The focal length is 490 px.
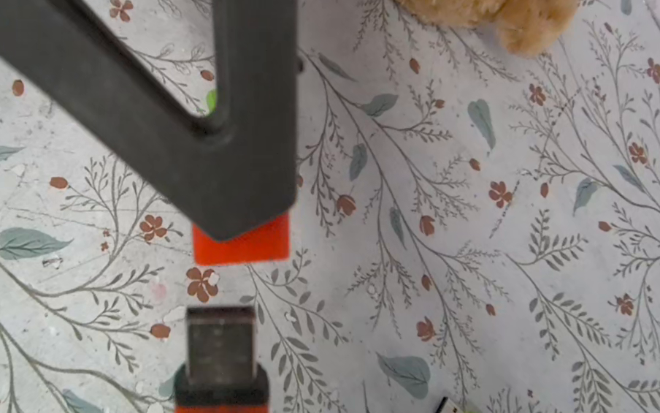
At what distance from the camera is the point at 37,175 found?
211 millimetres

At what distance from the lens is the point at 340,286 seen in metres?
0.278

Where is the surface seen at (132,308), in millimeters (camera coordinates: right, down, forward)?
(-95, 46, 222)

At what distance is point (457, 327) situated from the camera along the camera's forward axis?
12.13 inches

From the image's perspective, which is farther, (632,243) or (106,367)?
(632,243)

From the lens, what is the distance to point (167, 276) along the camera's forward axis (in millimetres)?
233

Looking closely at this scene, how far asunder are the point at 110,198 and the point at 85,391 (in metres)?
0.084

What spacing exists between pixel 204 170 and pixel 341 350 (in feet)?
0.720

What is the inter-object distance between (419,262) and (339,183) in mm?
64

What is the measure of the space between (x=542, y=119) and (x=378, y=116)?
0.430 feet

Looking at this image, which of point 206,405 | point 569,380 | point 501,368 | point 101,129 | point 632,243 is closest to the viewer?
point 101,129

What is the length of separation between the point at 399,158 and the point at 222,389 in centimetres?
23.6

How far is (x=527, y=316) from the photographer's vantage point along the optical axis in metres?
0.334

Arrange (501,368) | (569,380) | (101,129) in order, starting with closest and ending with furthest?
(101,129) < (501,368) < (569,380)

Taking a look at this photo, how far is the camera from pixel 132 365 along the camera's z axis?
8.57 inches

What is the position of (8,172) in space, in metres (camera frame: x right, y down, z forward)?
(-0.152, -0.014, 0.205)

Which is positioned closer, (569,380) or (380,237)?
(380,237)

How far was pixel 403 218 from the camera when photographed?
306 millimetres

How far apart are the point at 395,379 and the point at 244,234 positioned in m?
0.227

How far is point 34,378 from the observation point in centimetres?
19.6

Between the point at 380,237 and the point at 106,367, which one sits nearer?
the point at 106,367

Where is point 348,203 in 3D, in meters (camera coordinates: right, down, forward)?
(0.008, -0.002, 0.290)

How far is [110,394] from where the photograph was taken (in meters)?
0.211
